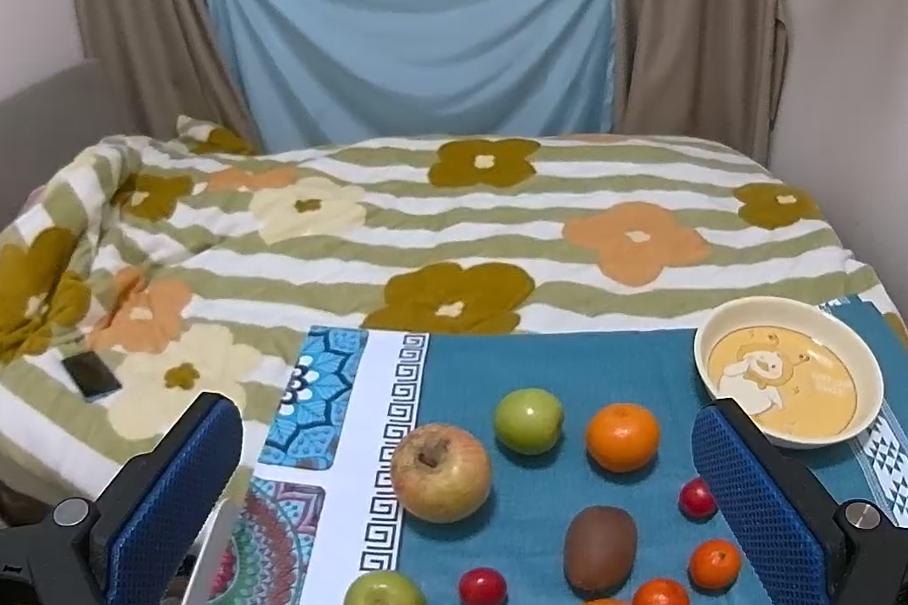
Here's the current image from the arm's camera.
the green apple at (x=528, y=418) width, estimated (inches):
2.0
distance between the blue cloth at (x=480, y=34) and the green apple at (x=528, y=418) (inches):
56.8
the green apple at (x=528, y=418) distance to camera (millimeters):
386
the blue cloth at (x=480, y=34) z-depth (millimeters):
1588
